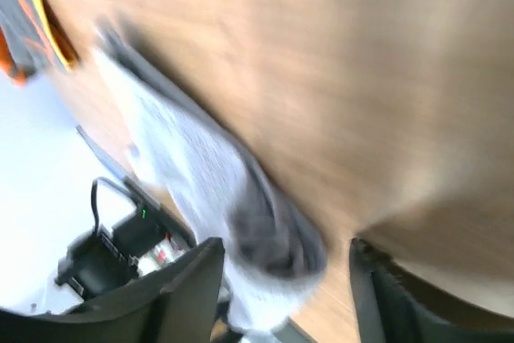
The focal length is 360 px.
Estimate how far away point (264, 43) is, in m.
0.111
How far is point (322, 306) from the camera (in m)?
0.244
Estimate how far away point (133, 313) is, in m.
0.066
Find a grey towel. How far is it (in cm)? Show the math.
Pixel: (223, 194)
Edge pixels: (130, 46), (294, 310)
Size in pixels = √((294 - 130)² + (310 - 46)²) = 311 px
Real size ≈ 15.5 cm
Depth = focal length · real size / size in pixels = 360 · 15.5 / 311 = 17.9 cm
